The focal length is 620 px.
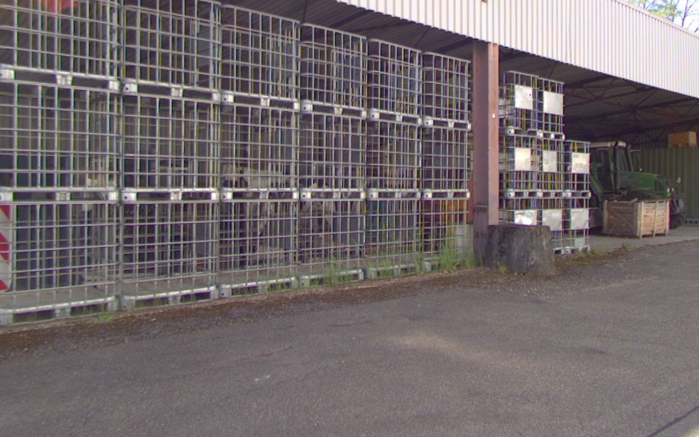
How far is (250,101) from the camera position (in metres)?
8.11

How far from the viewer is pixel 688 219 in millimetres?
23507

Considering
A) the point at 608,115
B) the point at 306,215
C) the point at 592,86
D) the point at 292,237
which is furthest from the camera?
the point at 608,115

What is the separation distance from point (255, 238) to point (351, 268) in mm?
1610

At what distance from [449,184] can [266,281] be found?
594 cm

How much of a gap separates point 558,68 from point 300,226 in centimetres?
1462

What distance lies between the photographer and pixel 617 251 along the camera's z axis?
13.4 m

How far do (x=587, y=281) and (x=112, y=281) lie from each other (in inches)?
266

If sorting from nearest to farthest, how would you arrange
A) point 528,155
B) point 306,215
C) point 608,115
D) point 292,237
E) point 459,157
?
point 292,237 < point 306,215 < point 459,157 < point 528,155 < point 608,115

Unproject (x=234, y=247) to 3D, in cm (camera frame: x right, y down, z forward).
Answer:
(-142, 34, 763)

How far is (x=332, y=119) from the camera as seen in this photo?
378 inches

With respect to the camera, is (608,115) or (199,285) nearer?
(199,285)

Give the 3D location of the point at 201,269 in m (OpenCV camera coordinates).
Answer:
(-2.10, 0.69, 8.77)

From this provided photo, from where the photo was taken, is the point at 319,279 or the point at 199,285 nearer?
the point at 199,285

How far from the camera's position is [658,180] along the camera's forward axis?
2067 cm

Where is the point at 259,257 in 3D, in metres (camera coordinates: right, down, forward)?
(-1.13, 0.46, 7.80)

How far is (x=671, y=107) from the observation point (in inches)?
1185

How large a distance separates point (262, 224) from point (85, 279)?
8.79ft

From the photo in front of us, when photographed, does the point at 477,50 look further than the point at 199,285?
Yes

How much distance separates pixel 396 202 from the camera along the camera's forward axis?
30.7 ft

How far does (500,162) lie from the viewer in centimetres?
1329

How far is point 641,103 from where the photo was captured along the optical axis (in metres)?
28.2

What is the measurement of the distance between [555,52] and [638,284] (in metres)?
5.12
